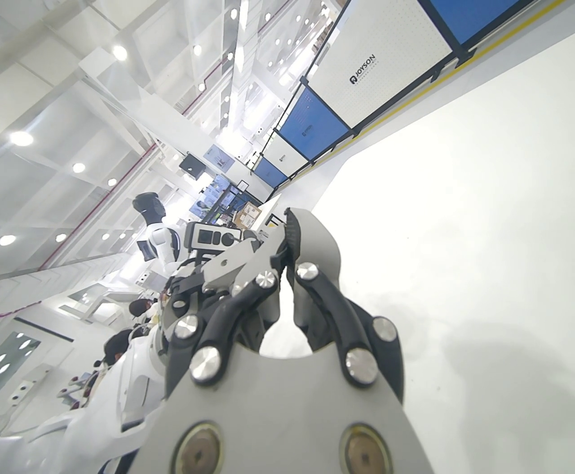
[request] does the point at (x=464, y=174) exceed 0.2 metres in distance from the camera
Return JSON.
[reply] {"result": true}
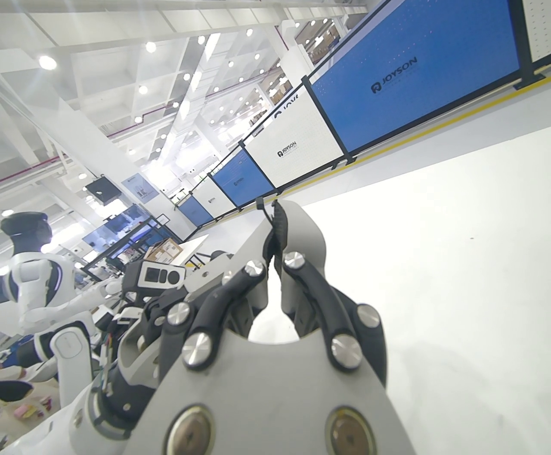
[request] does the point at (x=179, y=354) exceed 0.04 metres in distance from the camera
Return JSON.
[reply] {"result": true}
